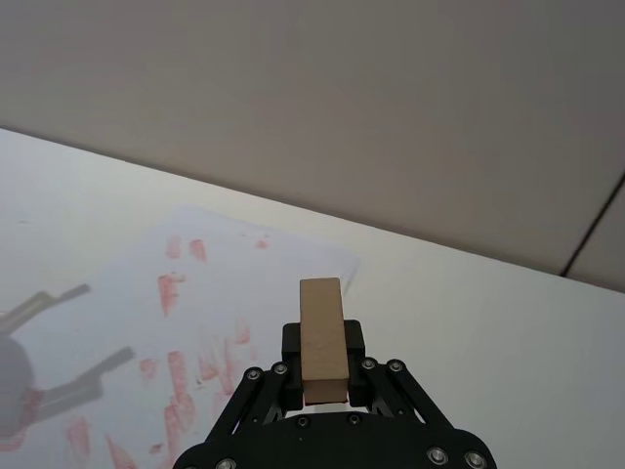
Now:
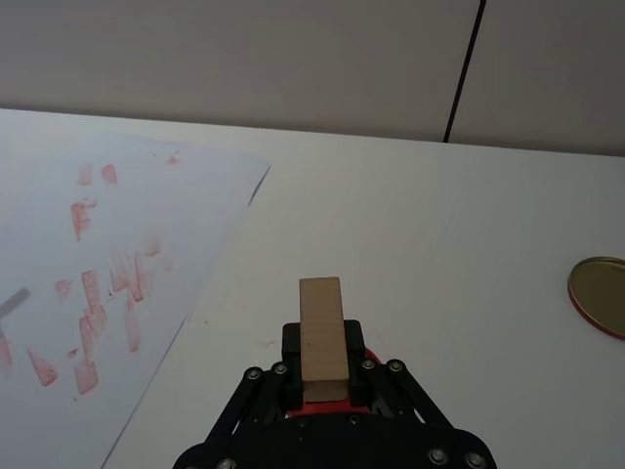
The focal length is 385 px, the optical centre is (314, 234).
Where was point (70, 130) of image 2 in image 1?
[161, 200]
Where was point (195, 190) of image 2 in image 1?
[285, 278]
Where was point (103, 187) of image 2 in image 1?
[192, 262]
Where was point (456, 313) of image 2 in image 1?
out of view
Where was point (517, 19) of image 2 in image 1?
out of view
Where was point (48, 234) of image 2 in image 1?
[135, 304]
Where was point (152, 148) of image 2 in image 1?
[241, 228]
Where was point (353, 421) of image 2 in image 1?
on the gripper
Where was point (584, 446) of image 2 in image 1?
out of view
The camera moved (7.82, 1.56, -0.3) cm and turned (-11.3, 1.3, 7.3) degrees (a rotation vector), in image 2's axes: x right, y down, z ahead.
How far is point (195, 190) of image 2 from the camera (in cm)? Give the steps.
Match in image 1: (285, 278)
Lens distortion: small
With the camera's turn undone = (285, 278) rotated by (11.3, -1.3, -7.3) degrees = (277, 206)
Disparity in x = 277 - 195 = 82 px
Pixels from centre = 277 - 314 = -37 px
Depth = (focal length * move right - pixels from centre * move ahead) / disparity = (385 * 7.82 - (-37) * (-0.3)) / 82 = (3010.7 - 11.1) / 82 = 2999.6 / 82 = 36.6 cm
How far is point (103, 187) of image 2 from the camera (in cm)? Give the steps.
Match in image 1: (192, 262)
Lens distortion: small
With the camera's turn undone = (192, 262) rotated by (11.3, -1.3, -7.3) degrees = (182, 202)
Disparity in x = 182 - 103 = 79 px
Pixels from centre = 182 - 314 = -132 px
Depth = (focal length * move right - pixels from centre * move ahead) / disparity = (385 * 7.82 - (-132) * (-0.3)) / 79 = (3010.7 - 39.6) / 79 = 2971.1 / 79 = 37.6 cm
